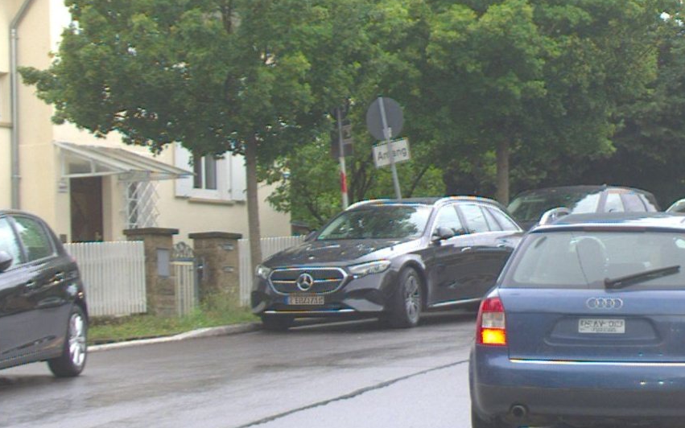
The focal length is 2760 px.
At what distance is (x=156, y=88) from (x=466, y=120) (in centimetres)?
729

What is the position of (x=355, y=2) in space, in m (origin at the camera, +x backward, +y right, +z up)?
(-34.12, 0.15, 2.61)

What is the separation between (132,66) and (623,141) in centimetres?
1124

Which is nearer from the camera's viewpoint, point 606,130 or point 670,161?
point 606,130

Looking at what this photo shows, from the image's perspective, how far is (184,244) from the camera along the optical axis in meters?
39.1

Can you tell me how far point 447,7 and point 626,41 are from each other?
310 centimetres

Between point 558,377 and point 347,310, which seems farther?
point 347,310

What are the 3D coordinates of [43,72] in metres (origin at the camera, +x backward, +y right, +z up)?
(-40.47, -4.38, 2.07)

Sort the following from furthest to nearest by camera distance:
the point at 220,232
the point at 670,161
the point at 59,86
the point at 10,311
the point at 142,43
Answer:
the point at 670,161, the point at 220,232, the point at 59,86, the point at 142,43, the point at 10,311

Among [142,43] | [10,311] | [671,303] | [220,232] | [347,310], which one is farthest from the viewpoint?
[220,232]

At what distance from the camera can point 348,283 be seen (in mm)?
31012

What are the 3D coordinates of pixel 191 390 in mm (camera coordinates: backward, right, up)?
(-21230, -1159, -1349)

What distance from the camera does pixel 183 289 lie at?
39028mm

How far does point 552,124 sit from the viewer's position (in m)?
40.9

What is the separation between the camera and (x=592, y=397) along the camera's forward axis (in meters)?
14.8

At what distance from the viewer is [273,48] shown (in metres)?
33.3

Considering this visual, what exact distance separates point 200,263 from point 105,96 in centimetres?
1010

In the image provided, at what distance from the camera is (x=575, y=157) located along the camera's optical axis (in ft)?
139

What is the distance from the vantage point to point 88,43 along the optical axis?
110 feet

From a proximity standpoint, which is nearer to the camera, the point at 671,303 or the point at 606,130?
the point at 671,303

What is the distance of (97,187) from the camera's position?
40.6 meters

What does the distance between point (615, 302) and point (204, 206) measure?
29.6 meters

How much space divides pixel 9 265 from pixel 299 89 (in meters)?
12.3
